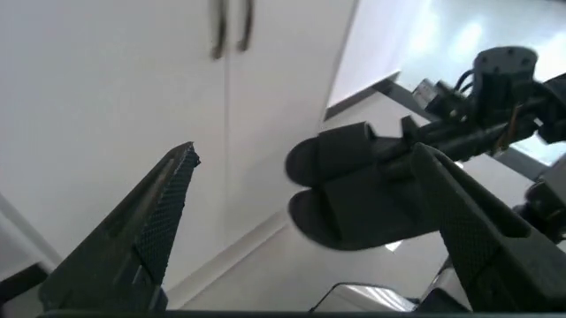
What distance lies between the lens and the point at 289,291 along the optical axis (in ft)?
2.334
